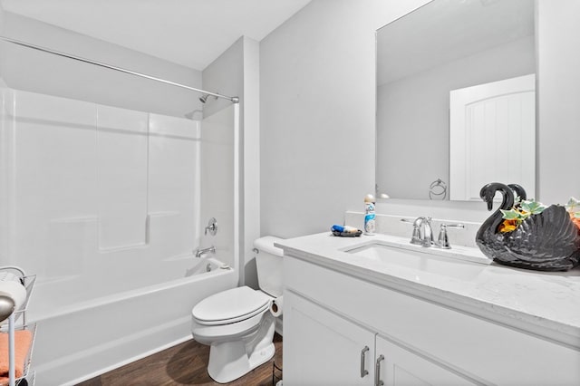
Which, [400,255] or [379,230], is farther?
[379,230]

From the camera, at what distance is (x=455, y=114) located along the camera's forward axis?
3.68ft

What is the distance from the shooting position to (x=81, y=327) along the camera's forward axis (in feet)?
4.72

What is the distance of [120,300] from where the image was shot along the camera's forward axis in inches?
60.4

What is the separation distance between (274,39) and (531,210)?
6.39ft

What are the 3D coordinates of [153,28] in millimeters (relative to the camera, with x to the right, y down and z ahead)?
(-1065, -1285, 2051)

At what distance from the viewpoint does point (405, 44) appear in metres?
1.29

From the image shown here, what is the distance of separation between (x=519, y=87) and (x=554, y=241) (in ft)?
1.90

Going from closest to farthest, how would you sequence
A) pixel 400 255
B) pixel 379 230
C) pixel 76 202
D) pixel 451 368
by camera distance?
1. pixel 451 368
2. pixel 400 255
3. pixel 379 230
4. pixel 76 202

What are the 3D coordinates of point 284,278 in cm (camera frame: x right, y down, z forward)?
(-3, 36, 112)

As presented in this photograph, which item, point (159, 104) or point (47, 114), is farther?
point (159, 104)

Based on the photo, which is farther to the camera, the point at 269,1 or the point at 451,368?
the point at 269,1

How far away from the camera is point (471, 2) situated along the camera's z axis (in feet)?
3.57

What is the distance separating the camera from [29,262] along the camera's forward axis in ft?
5.95

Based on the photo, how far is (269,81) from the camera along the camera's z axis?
207 cm

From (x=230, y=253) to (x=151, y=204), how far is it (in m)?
0.86

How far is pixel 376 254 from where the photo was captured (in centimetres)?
118

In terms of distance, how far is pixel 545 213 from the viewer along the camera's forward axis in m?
0.74

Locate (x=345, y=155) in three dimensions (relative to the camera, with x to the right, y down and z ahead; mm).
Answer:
(324, -218, 1524)

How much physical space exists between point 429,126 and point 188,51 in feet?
7.17

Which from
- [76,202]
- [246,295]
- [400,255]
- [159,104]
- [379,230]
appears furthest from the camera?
[159,104]

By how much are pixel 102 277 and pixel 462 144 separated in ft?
8.39

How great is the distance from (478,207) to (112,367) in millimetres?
2105
